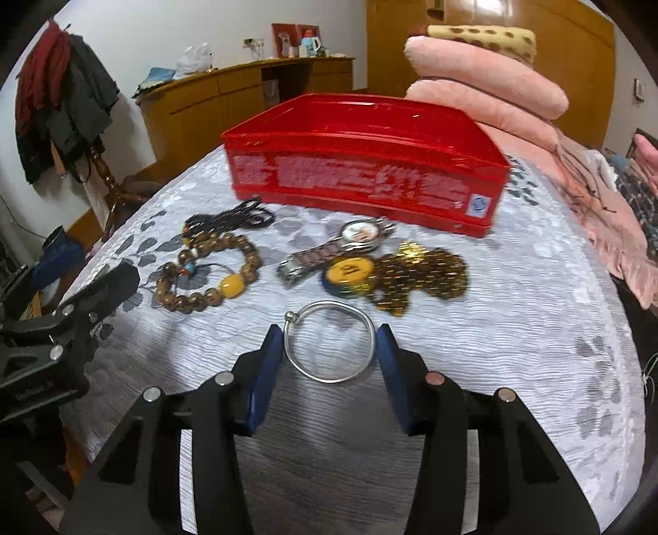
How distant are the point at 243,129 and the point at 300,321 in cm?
19.7

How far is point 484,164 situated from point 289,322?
165mm

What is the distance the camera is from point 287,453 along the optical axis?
90mm

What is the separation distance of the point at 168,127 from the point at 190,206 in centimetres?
141.3

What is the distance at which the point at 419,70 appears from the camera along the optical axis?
706 mm

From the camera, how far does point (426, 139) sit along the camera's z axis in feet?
1.081

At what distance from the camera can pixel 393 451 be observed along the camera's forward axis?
3.51 inches

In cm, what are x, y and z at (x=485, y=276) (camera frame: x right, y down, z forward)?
(11.1, 0.4, 15.6)

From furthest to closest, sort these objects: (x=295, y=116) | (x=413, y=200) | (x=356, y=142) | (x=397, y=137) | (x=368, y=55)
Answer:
(x=368, y=55) > (x=397, y=137) > (x=295, y=116) > (x=413, y=200) > (x=356, y=142)

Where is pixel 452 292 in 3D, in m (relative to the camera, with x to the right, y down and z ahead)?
(0.077, 0.014, 0.145)

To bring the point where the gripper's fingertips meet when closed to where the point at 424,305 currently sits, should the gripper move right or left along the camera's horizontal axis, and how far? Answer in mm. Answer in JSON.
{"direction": "right", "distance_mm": 56}

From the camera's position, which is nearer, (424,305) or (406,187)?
(424,305)

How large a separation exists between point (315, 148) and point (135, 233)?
204mm

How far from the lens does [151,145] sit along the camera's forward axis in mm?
1330

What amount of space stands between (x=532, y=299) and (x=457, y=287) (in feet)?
0.223

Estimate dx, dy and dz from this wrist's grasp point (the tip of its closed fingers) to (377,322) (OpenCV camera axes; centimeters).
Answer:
(2.5, -0.7, 0.8)

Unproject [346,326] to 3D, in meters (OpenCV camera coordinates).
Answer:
(0.009, 0.031, 0.137)

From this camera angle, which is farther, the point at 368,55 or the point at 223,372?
the point at 368,55

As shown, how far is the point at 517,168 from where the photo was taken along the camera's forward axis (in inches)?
11.68

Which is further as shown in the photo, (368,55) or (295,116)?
(368,55)

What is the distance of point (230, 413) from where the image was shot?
0.207 ft

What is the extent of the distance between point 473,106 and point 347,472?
1.015m

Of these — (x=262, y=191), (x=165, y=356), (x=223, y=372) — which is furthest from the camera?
(x=262, y=191)

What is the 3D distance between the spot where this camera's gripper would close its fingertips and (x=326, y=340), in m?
0.004

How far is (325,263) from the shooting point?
0.163 m

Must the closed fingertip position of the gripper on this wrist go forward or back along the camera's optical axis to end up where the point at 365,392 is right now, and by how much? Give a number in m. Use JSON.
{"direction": "back", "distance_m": 0.019}

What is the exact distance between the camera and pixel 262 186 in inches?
8.31
